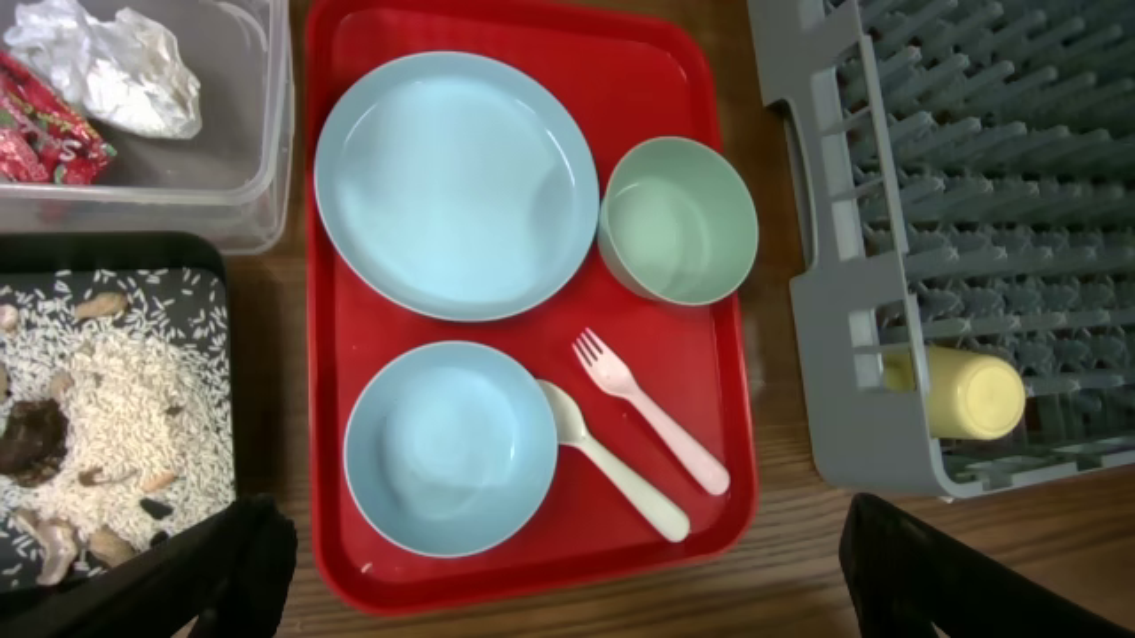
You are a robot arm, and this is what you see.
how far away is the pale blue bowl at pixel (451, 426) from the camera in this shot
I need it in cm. 36.7 centimetres
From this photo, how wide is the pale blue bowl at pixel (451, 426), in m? 0.120 metres
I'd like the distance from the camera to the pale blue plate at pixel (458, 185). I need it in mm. 393 millimetres
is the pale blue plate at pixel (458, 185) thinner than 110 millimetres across nope
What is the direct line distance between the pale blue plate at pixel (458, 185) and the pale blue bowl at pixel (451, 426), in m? 0.162 metres
